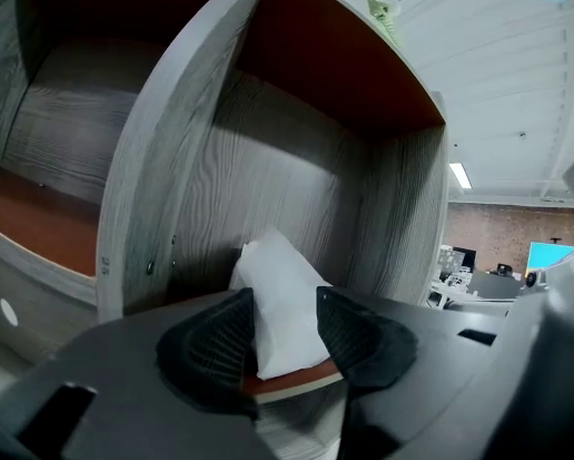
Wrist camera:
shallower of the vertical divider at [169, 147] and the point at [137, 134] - the point at [137, 134]
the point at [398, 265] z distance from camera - 191 mm
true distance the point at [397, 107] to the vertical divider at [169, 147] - 231 mm
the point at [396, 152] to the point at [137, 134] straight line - 282 mm
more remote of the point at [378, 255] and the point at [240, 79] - the point at [378, 255]
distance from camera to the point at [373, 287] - 218 mm
